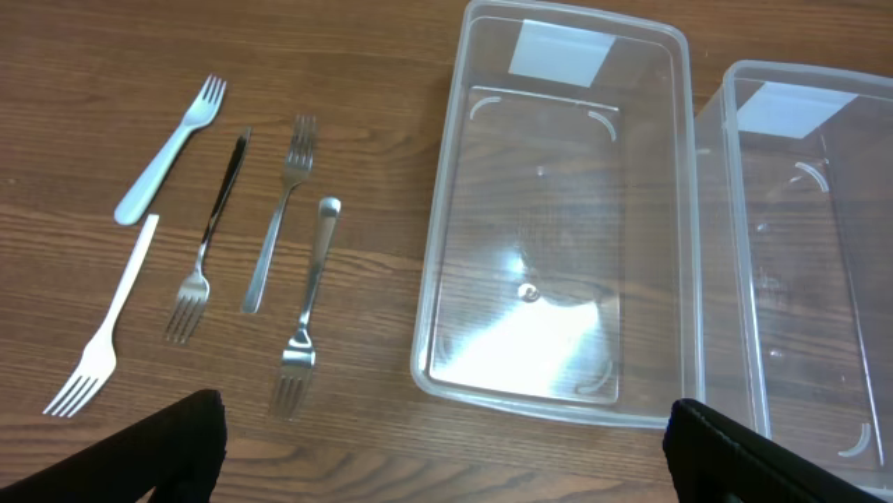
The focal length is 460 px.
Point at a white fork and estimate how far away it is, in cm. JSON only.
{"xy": [200, 116], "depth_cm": 42.2}
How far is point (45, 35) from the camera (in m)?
0.44
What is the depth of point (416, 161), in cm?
42.7
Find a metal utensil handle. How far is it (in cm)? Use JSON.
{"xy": [329, 204], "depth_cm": 40.7}
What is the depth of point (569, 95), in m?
0.45
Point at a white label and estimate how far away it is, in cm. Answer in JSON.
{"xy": [560, 50], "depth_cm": 40.3}
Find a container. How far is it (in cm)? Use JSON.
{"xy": [560, 336], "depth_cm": 38.3}
